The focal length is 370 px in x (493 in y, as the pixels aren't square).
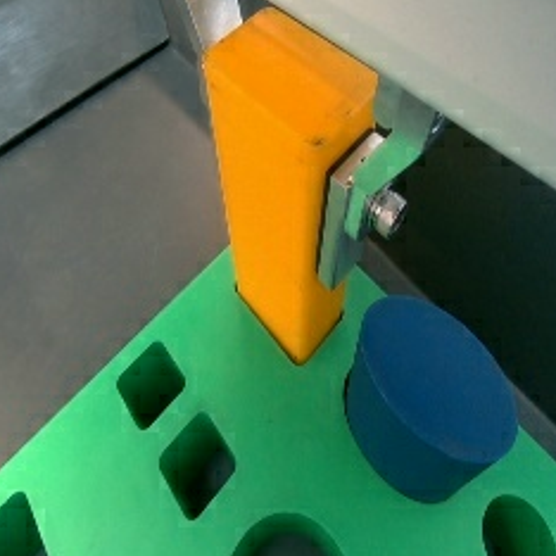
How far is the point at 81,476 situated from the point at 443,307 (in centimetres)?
21.7

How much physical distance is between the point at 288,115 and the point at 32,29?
36.1 centimetres

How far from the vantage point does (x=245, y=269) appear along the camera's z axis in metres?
0.172

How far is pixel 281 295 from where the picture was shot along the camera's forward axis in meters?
0.159

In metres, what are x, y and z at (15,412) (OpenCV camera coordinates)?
(-0.167, 0.064, 0.229)

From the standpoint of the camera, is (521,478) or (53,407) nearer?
(521,478)

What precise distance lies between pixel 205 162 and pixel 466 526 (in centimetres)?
26.1

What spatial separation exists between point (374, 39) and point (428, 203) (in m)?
0.169

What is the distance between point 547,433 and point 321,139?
0.196 metres

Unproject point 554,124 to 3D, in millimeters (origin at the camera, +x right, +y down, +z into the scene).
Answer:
(46, -19, 62)

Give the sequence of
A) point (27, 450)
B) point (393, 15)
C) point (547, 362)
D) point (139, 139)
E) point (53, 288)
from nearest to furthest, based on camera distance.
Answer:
point (393, 15) < point (27, 450) < point (547, 362) < point (53, 288) < point (139, 139)

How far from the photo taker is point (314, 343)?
0.584ft

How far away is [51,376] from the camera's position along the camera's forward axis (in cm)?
23.8

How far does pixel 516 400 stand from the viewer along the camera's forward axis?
21.7cm

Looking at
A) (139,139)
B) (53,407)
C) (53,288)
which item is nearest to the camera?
(53,407)

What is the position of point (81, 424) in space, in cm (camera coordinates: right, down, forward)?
(-9.2, 5.2, 17.0)

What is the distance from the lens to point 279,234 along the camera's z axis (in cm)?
13.6

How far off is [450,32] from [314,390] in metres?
0.130

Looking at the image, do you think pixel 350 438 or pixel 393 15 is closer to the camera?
pixel 393 15

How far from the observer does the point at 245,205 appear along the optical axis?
0.144m

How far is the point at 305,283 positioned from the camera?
0.145m

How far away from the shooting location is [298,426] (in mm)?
166

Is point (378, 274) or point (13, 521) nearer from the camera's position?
point (13, 521)
